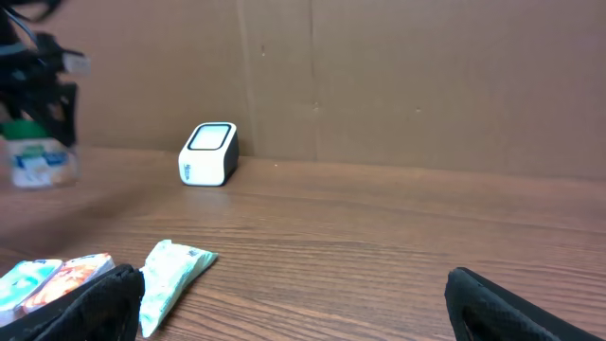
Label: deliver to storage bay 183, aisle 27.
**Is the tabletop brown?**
Yes, it is.

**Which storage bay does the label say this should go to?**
It should go to storage bay 183.

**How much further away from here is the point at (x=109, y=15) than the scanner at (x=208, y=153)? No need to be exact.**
12 cm.

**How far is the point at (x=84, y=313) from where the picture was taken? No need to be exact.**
7 cm.

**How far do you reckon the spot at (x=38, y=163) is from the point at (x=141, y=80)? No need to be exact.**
41 cm.

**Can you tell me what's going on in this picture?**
A wooden table holds a boxy white device and some colourful packets, while a dark robotic gripper at the upper left is near a white and green item.

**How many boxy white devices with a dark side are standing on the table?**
Just one

